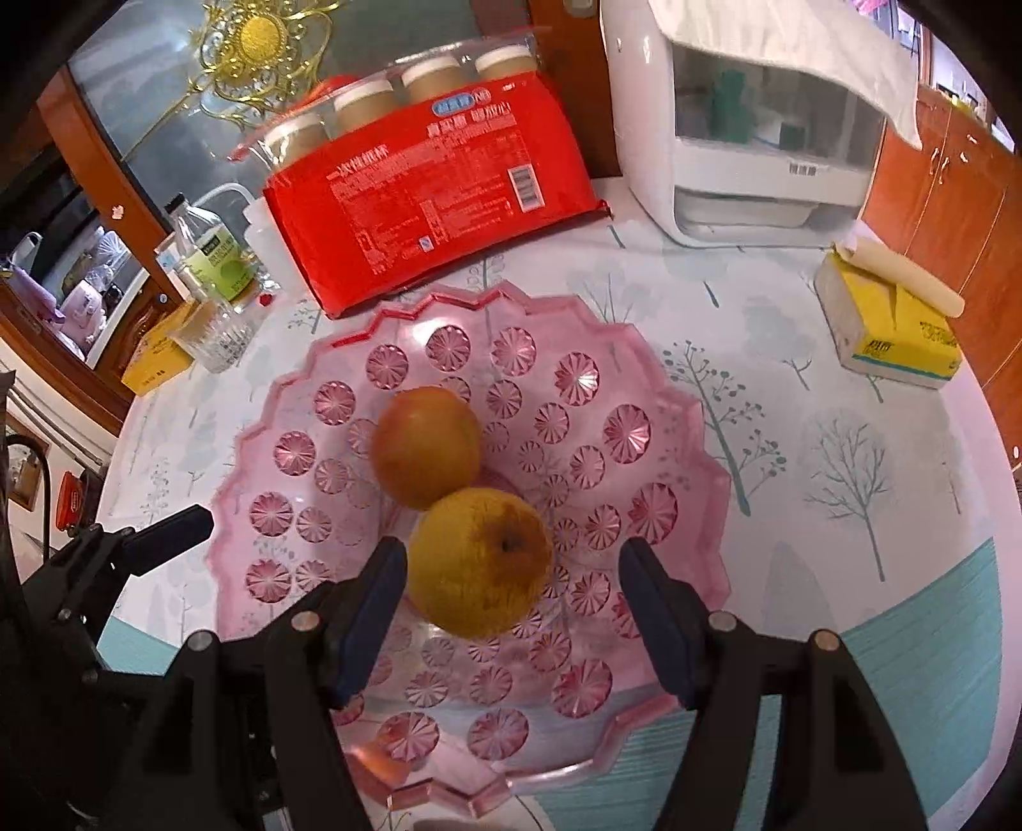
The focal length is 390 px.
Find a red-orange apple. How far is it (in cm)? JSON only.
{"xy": [426, 445], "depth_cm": 18.5}
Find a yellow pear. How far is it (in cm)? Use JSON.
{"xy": [480, 562], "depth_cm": 14.1}
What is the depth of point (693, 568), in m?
0.137
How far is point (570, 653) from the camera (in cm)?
15.7
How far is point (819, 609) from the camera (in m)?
0.159
